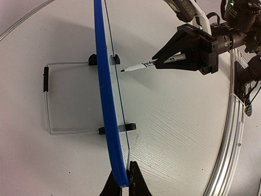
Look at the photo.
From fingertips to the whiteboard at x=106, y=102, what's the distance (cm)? 6.0 centimetres
